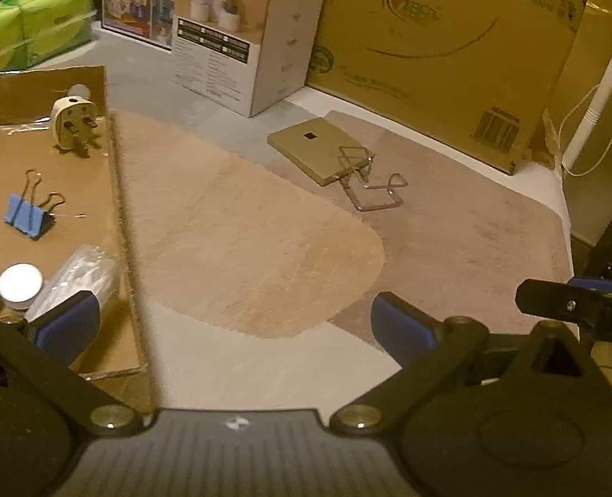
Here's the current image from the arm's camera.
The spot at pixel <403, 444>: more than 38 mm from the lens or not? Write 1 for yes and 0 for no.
1

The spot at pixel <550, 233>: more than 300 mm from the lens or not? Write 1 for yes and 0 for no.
1

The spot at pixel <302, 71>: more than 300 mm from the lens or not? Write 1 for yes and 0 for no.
1

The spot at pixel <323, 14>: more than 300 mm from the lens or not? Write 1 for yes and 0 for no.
1

